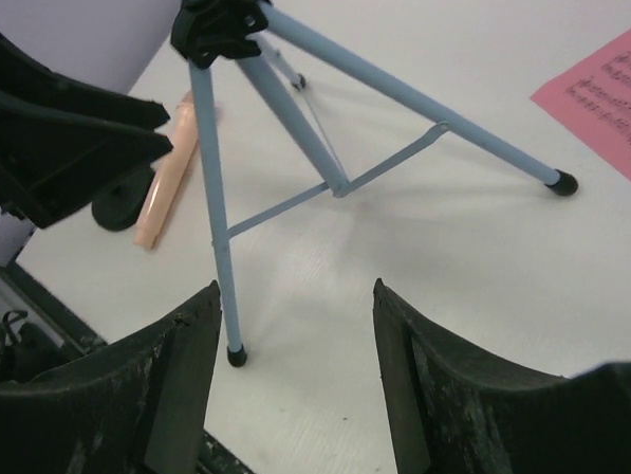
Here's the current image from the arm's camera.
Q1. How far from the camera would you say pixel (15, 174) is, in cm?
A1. 22.0 centimeters

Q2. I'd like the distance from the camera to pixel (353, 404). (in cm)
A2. 37.6 centimeters

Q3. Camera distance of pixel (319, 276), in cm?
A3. 44.1 centimeters

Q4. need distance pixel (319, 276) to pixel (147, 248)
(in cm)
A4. 26.1 centimeters

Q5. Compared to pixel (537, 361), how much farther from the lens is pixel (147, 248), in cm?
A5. 22.6 centimeters

